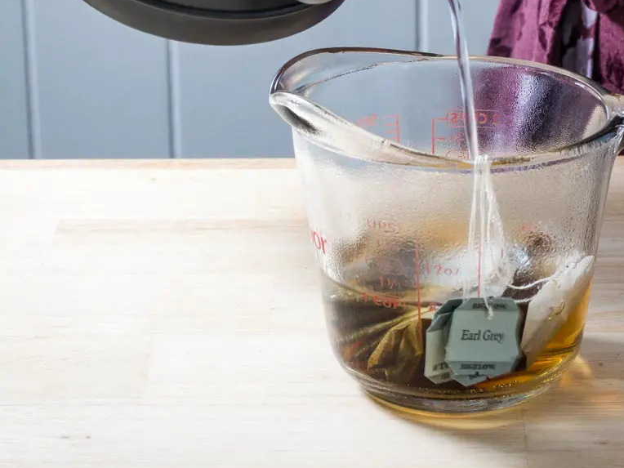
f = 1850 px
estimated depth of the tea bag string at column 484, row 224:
69.7 centimetres.
